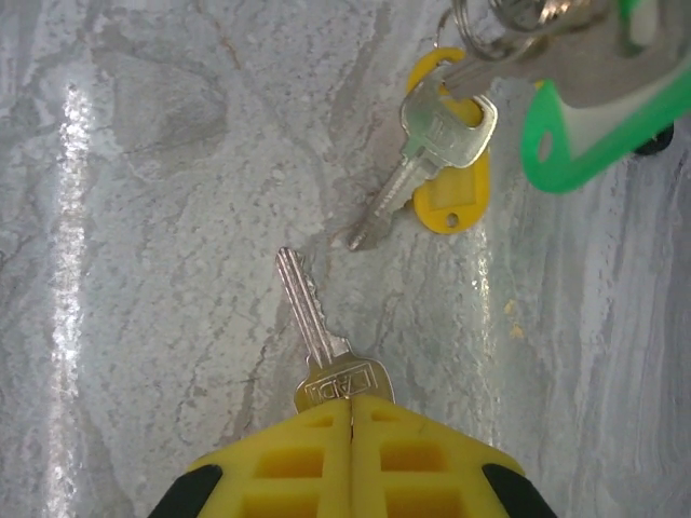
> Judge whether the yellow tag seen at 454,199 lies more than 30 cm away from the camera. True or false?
false
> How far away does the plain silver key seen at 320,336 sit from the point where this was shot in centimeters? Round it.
about 11 cm
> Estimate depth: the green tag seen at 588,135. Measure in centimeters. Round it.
about 6 cm
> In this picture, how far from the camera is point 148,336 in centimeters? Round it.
about 10 cm
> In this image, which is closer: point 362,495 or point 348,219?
point 362,495
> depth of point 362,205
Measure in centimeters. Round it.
about 12 cm
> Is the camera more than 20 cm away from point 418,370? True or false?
false
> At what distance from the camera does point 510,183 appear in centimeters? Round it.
about 13 cm
